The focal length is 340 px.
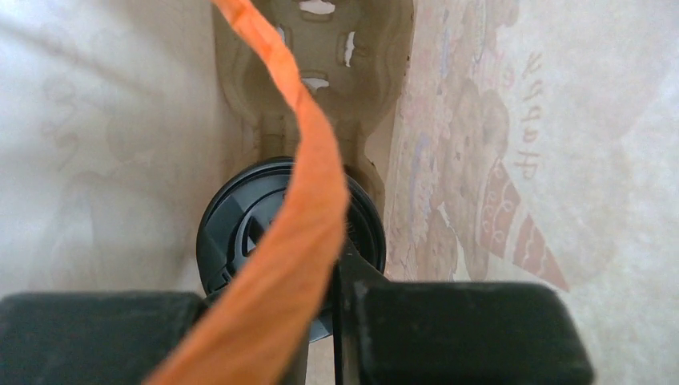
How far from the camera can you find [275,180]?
0.500ft

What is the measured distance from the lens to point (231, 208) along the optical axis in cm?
15.4

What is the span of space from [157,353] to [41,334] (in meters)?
0.01

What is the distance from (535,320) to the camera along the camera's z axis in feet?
0.11

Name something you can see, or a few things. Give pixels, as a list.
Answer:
- black-lidded takeout coffee (256,233)
- orange handle (300,184)
- cardboard carrier (320,48)

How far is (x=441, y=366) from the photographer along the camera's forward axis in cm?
3.0

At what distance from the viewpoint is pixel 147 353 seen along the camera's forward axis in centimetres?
3.1

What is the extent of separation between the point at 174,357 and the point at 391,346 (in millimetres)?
22

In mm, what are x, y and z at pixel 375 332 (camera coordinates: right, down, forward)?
(4, 13, 32)

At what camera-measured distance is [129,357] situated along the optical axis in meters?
0.03

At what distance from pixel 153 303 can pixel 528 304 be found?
3.7cm

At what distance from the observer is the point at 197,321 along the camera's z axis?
0.129 ft

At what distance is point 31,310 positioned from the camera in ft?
0.11

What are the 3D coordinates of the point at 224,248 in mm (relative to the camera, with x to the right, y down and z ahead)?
(-50, 26, 153)
